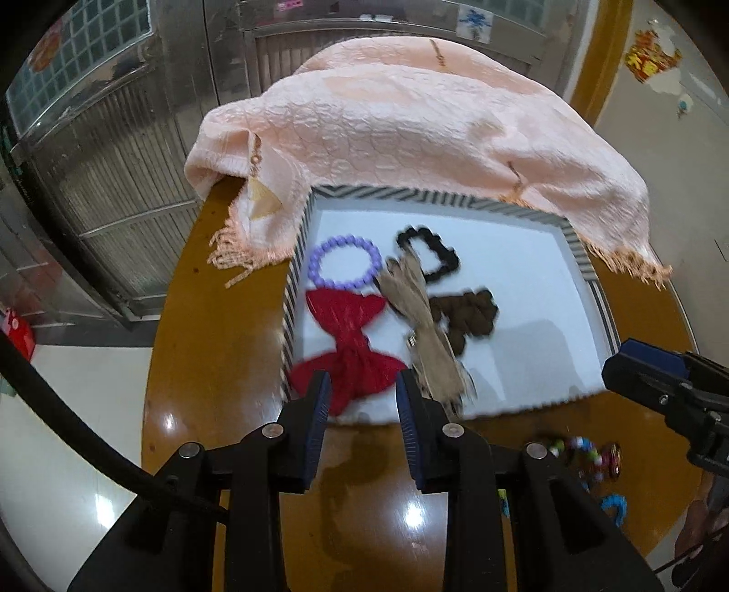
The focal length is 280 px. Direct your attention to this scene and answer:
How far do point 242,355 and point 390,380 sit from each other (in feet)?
0.419

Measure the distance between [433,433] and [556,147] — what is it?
15.67 inches

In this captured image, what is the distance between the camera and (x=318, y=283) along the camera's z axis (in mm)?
246

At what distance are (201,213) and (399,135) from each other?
266 millimetres

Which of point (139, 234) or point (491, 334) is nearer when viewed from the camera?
point (491, 334)

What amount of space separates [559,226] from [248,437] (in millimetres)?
404

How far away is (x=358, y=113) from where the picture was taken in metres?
0.245

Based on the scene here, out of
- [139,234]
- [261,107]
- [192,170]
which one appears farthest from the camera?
[139,234]

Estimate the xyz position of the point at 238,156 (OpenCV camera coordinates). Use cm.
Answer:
(-13.3, -15.7, 24.2)

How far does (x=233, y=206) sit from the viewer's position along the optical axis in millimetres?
307

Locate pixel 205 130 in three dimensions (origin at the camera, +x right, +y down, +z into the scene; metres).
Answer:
(-0.176, -0.193, 0.226)

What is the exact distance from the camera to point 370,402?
0.671 ft

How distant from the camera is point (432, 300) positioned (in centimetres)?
22.9

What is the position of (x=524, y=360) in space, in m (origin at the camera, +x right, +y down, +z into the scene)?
(0.149, 0.052, 0.229)

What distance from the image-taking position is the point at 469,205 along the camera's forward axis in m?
0.291

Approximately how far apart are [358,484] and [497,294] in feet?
0.716

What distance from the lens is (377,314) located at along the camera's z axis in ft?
0.734

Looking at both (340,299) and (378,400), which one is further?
(340,299)

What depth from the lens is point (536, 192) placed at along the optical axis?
337 millimetres

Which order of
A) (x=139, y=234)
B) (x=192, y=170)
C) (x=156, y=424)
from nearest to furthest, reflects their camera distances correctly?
(x=156, y=424), (x=192, y=170), (x=139, y=234)

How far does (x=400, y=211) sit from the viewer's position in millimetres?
302

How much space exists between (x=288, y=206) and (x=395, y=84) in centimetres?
22.2

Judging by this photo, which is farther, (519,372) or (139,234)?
(139,234)
